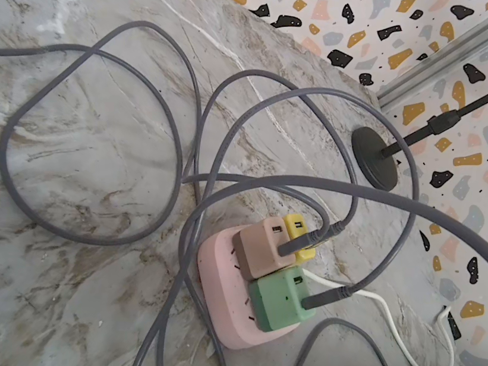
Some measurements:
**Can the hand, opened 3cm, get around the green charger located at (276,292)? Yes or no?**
No.

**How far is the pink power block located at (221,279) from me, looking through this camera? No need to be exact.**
Approximately 33cm.

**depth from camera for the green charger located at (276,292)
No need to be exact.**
Approximately 33cm.

